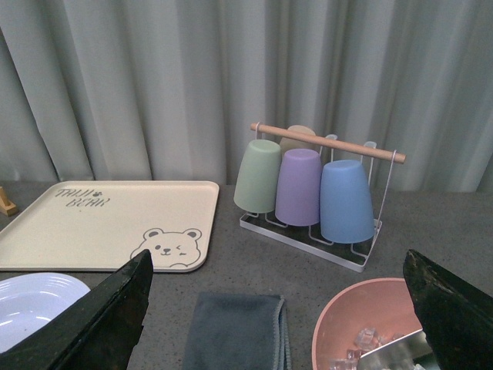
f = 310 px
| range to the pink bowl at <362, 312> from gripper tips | 11.4 inches. |
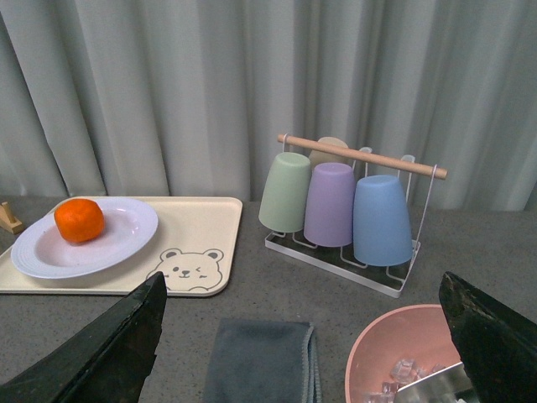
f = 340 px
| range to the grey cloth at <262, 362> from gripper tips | 12.5 inches. |
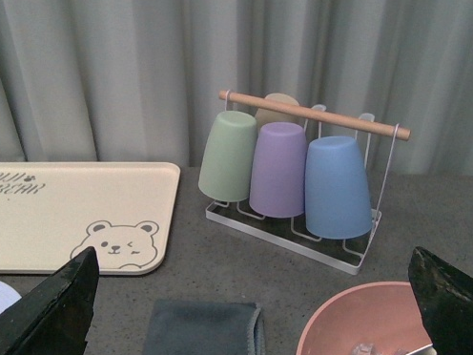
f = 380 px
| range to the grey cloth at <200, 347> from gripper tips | 12.5 inches. |
